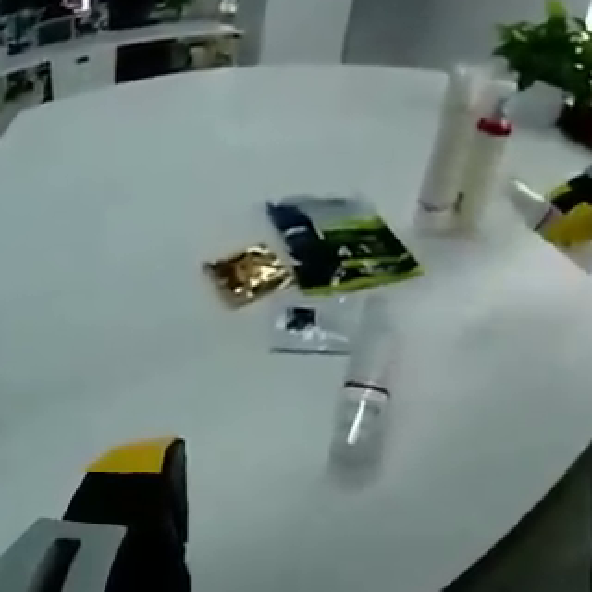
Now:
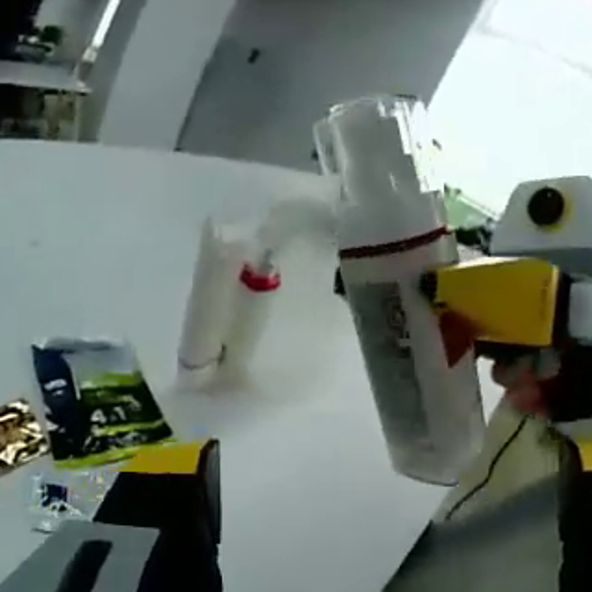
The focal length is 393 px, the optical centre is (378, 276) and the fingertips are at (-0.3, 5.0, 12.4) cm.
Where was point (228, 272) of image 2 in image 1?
[467, 118]
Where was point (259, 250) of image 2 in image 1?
[494, 98]
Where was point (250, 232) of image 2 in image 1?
[486, 81]
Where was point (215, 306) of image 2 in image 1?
[455, 150]
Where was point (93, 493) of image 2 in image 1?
[344, 314]
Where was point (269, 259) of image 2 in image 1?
[501, 108]
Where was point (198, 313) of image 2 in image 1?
[442, 157]
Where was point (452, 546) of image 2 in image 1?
out of view
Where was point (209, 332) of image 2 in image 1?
[451, 174]
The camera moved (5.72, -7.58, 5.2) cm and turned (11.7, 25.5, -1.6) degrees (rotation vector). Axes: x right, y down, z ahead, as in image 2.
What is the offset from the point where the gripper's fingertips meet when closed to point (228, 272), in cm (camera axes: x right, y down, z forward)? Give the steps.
Match in image 1: (467, 118)
Lens distortion: too large to triangulate
Estimated depth ≈ 32.1 cm
Right of the camera ≈ -12.9 cm
Down from the camera ≈ -0.3 cm
From the fingertips = (right, down, depth) − fingertips = (-12.9, -0.3, 32.1) − (-0.3, 5.0, 12.4) = (-12.6, -5.3, 19.7) cm
Would the fingertips close on that exact spot? no
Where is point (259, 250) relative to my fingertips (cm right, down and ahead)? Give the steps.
Match in image 1: (494, 98)
Lens distortion: too large to triangulate
Estimated depth ≈ 34.8 cm
Right of the camera ≈ -10.8 cm
Down from the camera ≈ -2.4 cm
From the fingertips = (right, down, depth) − fingertips = (-10.8, -2.4, 34.8) − (-0.3, 5.0, 12.4) = (-10.5, -7.4, 22.4) cm
Would the fingertips close on that exact spot? no
